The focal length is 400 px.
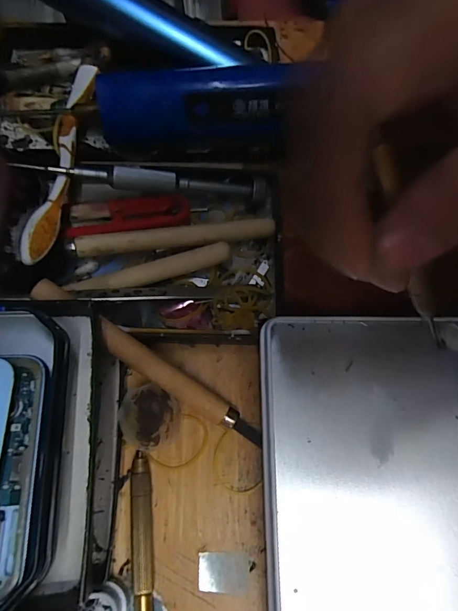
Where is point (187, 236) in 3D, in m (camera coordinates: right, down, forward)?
(-0.021, -0.036, 0.206)

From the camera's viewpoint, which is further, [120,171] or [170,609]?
[120,171]

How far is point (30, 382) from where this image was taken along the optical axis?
0.446 feet

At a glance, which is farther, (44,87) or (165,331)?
(44,87)

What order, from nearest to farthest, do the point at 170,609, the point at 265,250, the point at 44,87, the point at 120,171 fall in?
the point at 170,609, the point at 120,171, the point at 265,250, the point at 44,87

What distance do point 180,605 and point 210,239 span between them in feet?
0.540

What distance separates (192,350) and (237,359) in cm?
2.3

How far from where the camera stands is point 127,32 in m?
0.222

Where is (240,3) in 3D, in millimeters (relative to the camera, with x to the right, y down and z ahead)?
(11, -269, 352)

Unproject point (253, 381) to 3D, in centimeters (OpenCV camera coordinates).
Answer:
(1.2, 3.8, 19.7)

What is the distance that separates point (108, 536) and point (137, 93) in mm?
209

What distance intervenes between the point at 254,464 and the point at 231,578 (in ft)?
0.150

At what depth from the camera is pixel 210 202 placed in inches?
8.88

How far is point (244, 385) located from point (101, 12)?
0.215 m

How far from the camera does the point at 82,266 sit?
8.08 inches

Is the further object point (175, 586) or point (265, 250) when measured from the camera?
point (265, 250)

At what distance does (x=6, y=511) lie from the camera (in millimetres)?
122

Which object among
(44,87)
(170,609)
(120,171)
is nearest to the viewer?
(170,609)

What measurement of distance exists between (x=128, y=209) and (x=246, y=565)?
0.181m

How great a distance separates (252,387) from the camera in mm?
196

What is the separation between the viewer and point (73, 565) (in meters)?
0.138

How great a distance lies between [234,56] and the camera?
0.228 metres

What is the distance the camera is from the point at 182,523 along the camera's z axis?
17.2cm
